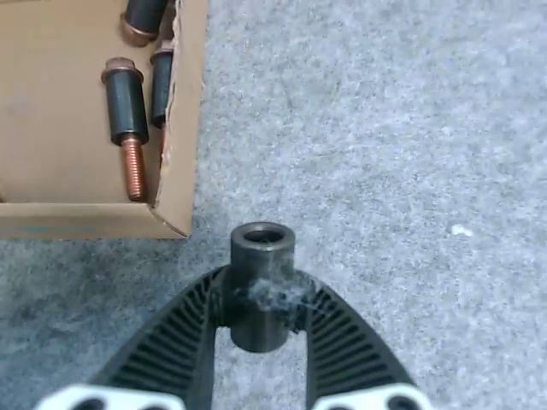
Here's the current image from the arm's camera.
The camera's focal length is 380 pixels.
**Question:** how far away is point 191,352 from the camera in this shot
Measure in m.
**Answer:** 0.090

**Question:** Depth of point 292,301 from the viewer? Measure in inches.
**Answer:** 4.2

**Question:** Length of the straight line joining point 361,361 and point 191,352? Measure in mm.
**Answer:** 39

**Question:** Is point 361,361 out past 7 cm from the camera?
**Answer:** Yes

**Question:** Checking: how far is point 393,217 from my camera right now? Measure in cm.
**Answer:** 18.8

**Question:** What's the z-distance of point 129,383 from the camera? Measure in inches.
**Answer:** 3.1

